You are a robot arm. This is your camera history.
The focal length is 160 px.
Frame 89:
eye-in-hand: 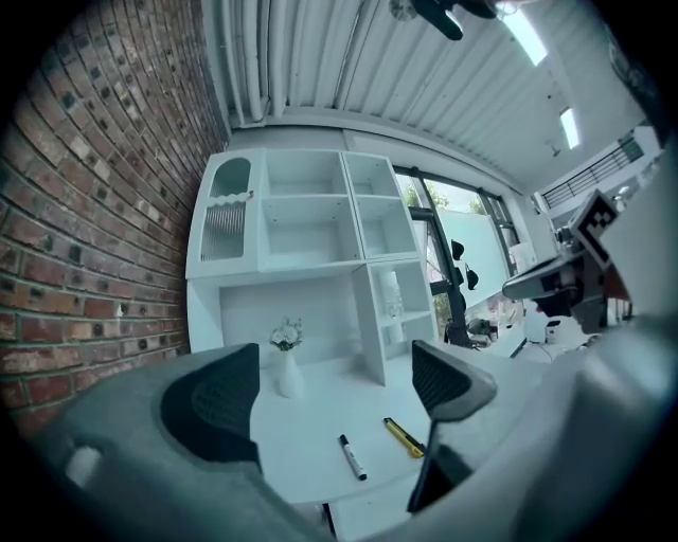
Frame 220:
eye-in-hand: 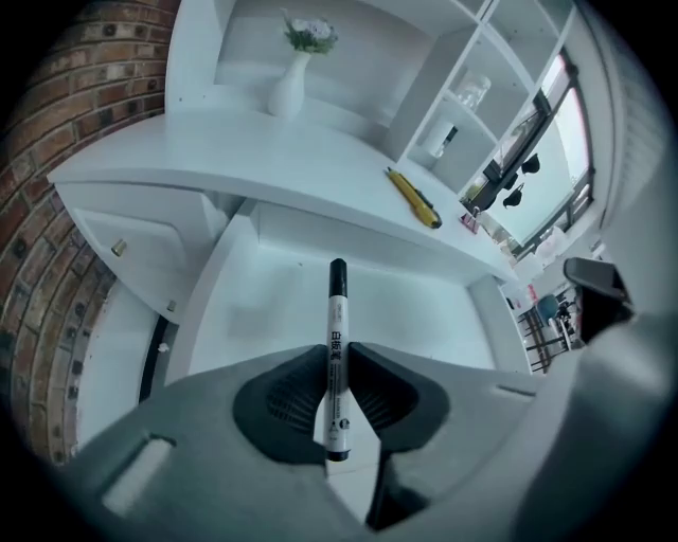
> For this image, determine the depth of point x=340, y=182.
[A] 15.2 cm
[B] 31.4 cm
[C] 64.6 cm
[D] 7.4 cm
[A]
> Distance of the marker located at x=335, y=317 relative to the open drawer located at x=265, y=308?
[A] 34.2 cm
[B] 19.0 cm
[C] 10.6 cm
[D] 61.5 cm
[C]
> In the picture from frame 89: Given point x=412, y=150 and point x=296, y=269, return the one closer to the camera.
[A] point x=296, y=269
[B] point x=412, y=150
[A]
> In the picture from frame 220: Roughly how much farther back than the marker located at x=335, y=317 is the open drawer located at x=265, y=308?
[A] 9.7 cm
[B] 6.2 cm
[B]
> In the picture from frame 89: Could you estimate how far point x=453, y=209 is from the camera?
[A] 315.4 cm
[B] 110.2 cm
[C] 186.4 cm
[C]
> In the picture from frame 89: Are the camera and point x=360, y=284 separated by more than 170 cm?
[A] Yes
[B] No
[B]
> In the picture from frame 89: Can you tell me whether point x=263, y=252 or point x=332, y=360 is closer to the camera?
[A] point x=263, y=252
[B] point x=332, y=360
[A]
